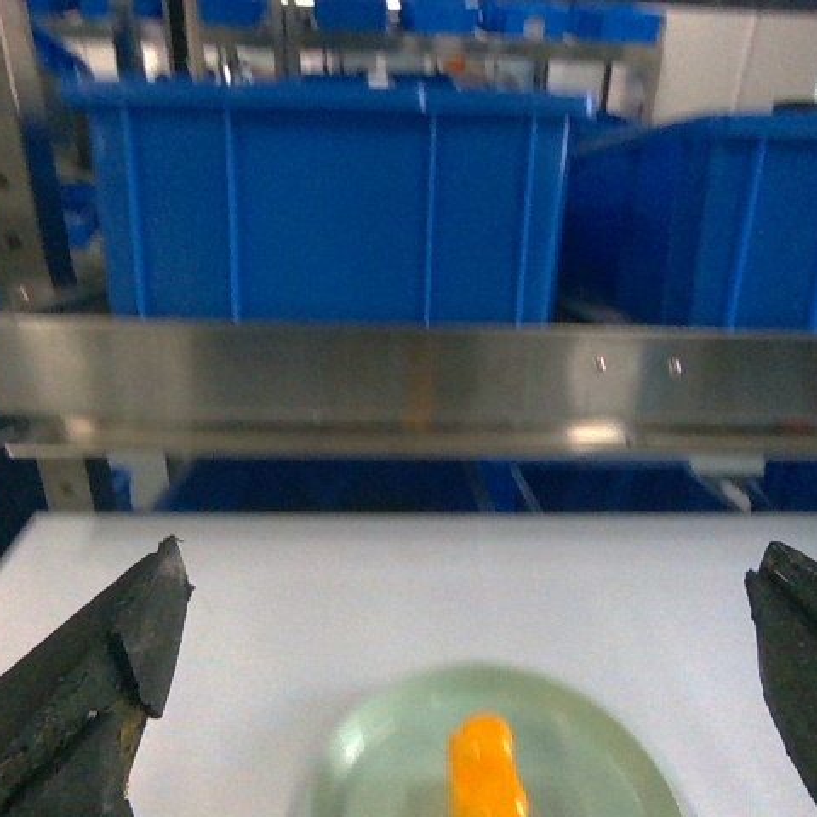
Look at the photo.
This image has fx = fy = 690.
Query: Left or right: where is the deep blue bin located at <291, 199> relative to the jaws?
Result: Compared with the jaws, the deep blue bin located at <291, 199> is off to the left.
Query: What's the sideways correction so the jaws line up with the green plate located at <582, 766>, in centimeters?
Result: The off-center distance of the green plate located at <582, 766> from the gripper centerline is 9.0 centimeters to the right.
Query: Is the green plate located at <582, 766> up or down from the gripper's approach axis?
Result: In the tool frame, the vertical direction toward the green plate located at <582, 766> is down.
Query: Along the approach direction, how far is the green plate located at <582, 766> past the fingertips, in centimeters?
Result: The gripper's remaining advance to be level with the green plate located at <582, 766> is 14.6 centimeters.
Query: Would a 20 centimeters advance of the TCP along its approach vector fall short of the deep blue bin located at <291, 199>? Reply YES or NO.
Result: YES
